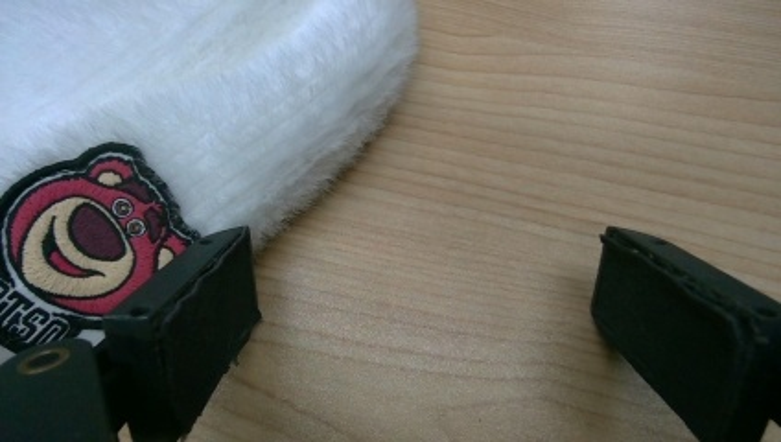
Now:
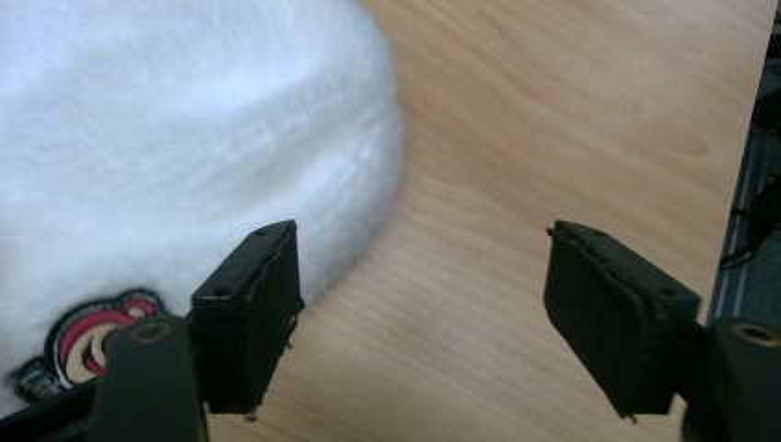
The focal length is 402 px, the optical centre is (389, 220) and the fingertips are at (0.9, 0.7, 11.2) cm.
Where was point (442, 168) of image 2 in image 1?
[464, 27]
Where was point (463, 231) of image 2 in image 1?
[509, 76]
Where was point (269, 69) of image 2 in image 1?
out of view
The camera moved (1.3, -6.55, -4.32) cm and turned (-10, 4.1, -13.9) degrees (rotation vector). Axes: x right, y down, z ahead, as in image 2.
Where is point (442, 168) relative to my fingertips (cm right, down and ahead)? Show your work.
Match in image 1: (464, 27)
Lens distortion: small
Without the rotation = (464, 27) rotated by (10, -4.1, 13.9) degrees = (498, -40)
Shift in y = -40 − 168 = -208 px
Pixels from centre = -40 − 220 = -260 px
Depth = (focal length × move down − pixels from centre × move ahead) / shift = (402 × (-6.55) − (-260) × (-4.32)) / (-208) = (-2633.1 − 1123.2) / (-208) = -3756.3 / (-208) = 18.1 cm
Right of the camera = (x − centre x) × depth / focal length = (442 − 389) × 18.1 / 402 = 2.4 cm
Down from the camera = (y − centre y) × depth / focal length = (168 − 220) × 18.1 / 402 = -2.3 cm
From the fingertips = (right, down, depth) − fingertips = (2.4, -2.3, 18.1) − (0.9, 0.7, 11.2) = (1.5, -3.0, 6.9) cm
Is that point where the fingertips would close? no
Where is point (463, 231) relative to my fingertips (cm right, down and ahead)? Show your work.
Match in image 1: (509, 76)
Lens distortion: small
Without the rotation = (509, 76) rotated by (10, -4.1, 13.9) degrees = (527, 28)
Shift in y = 28 − 231 = -203 px
Pixels from centre = 28 − 220 = -192 px
Depth = (focal length × move down − pixels from centre × move ahead) / shift = (402 × (-6.55) − (-192) × (-4.32)) / (-203) = (-2633.1 − 829.44) / (-203) = -3462.54 / (-203) = 17.1 cm
Right of the camera = (x − centre x) × depth / focal length = (463 − 389) × 17.1 / 402 = 3.1 cm
Down from the camera = (y − centre y) × depth / focal length = (231 − 220) × 17.1 / 402 = 0.5 cm
From the fingertips = (right, down, depth) − fingertips = (3.1, 0.5, 17.1) − (0.9, 0.7, 11.2) = (2.2, -0.2, 5.9) cm
Is that point where the fingertips would close? no
